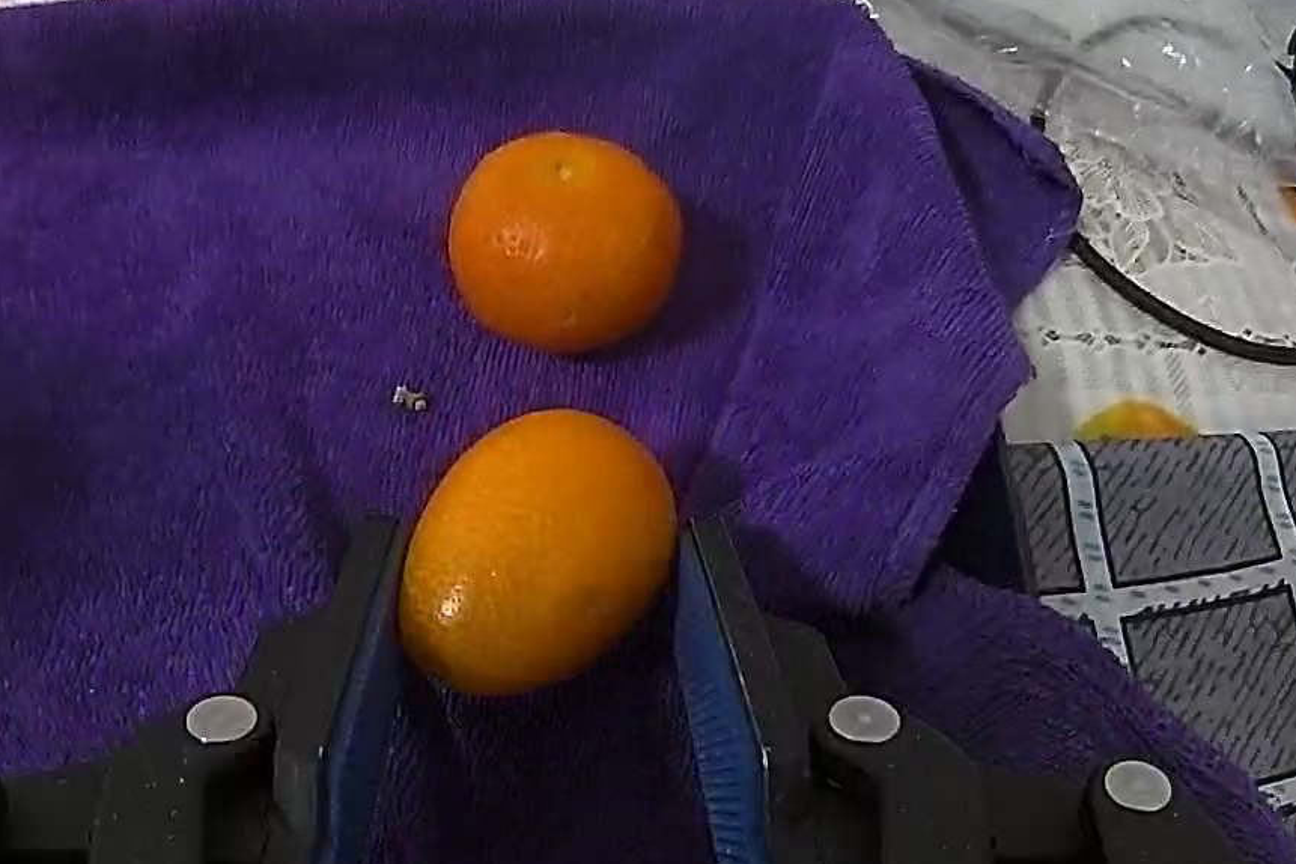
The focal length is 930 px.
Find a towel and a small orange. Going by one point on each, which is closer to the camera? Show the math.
Towel: at (68, 422), depth ~ 15.5 cm
Small orange: at (544, 544), depth ~ 10.3 cm
Comparison: 10.3 < 15.5
Closer: small orange
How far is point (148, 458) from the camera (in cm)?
14.9
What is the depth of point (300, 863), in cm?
6.2
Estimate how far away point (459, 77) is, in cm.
19.6
